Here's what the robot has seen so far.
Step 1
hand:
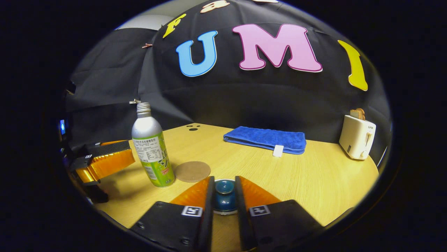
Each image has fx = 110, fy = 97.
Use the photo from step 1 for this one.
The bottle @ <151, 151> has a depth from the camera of 17.2 centimeters.
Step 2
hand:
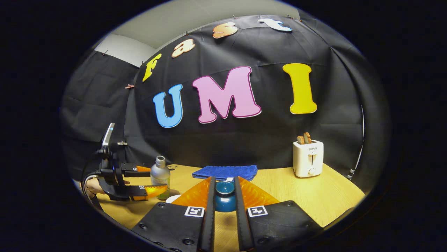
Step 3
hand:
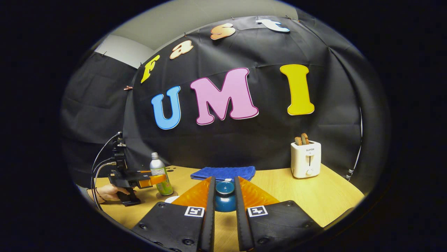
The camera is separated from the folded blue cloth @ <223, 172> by 64.1 centimeters.
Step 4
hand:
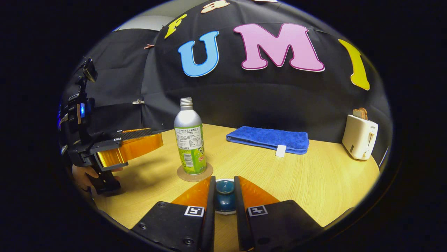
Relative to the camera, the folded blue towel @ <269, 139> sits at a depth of 46.1 centimeters.
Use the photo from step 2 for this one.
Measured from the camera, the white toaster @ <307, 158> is 34.5 centimeters away.
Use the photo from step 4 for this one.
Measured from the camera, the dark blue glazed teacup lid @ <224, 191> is 10.3 centimeters away.
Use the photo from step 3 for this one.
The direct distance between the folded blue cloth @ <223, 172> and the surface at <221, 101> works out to 48.4 centimeters.
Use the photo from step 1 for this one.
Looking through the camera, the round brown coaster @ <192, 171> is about 28.7 centimeters away.
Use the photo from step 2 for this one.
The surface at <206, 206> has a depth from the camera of 7.1 centimeters.
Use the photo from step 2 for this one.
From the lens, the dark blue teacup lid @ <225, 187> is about 11.1 centimeters away.
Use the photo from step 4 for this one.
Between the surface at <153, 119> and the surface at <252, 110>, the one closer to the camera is the surface at <252, 110>.
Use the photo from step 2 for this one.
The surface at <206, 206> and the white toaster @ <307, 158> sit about 44.6 centimeters from each other.
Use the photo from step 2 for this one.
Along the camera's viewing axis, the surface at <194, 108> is 74.1 centimeters out.
